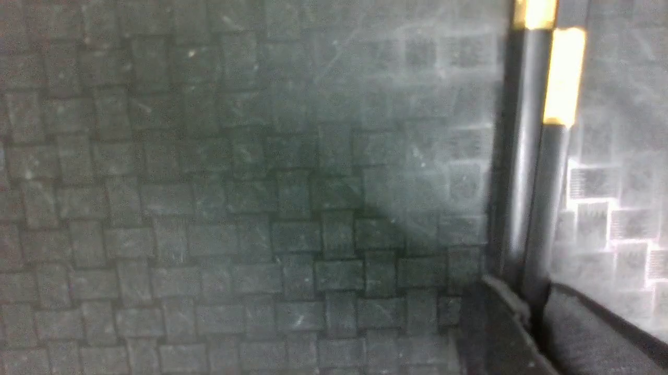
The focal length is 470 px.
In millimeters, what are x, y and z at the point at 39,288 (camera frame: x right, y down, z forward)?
(-74, 23, 116)

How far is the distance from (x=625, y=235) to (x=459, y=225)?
3.9cm

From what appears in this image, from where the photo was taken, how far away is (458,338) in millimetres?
118

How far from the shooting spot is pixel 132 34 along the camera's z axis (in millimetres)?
104

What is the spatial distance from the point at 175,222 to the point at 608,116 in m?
0.102

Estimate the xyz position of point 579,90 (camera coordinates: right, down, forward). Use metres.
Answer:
(0.052, -0.023, 0.105)

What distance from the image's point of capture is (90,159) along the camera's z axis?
0.110 meters

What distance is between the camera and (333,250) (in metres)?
0.113

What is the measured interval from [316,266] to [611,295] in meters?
0.071

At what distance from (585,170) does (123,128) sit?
10.5 cm

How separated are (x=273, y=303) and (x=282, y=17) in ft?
0.219

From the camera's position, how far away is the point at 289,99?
107mm

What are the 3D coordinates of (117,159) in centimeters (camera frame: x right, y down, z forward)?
(-5.2, -0.8, 11.0)

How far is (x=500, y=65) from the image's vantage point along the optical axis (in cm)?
10.4

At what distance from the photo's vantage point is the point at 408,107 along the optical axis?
4.19 inches

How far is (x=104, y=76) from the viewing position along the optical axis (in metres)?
0.106

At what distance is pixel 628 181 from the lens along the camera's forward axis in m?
0.109
